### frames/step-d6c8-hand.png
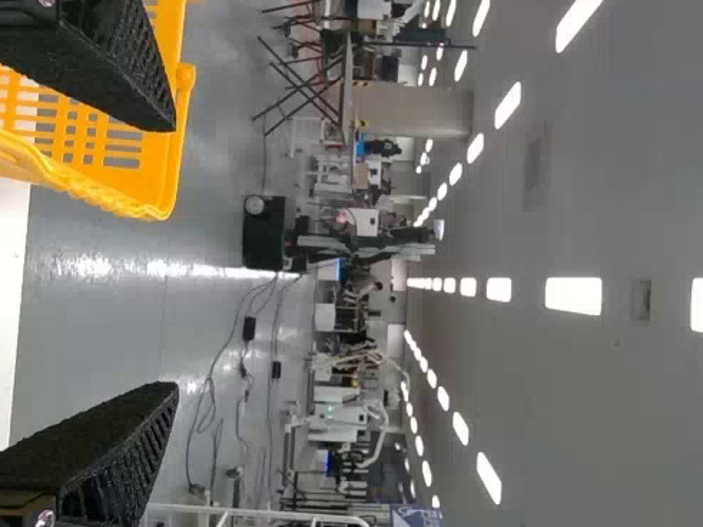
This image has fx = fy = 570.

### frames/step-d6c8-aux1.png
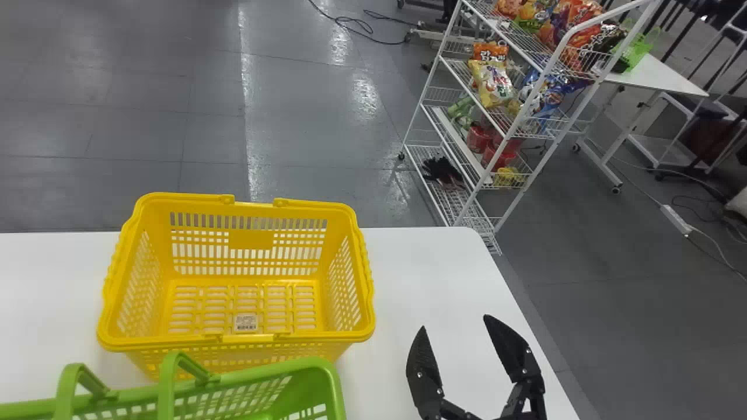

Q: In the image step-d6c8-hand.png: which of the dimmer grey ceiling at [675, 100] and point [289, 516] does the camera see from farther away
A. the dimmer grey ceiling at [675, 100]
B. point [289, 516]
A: A
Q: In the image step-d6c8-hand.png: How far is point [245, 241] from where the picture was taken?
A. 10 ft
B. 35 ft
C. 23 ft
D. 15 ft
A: D
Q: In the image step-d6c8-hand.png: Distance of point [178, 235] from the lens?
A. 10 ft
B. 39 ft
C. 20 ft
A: A
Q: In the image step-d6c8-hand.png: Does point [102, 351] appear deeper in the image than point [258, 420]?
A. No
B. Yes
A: A
